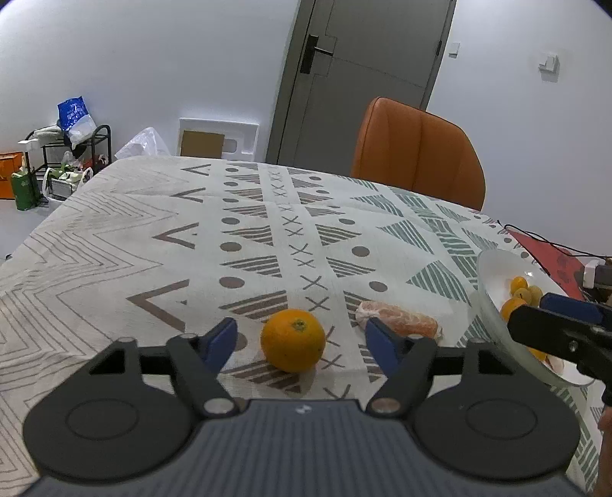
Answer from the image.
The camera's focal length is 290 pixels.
> Does the orange stretch wider than 1.9 cm?
yes
> Depth of the orange from the viewer? [cm]
15.3 cm
> the depth at the tablecloth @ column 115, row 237? [cm]
22.1 cm
> How far apart are the tablecloth and the bench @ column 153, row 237 in real space, point to point? [cm]
3.9 cm
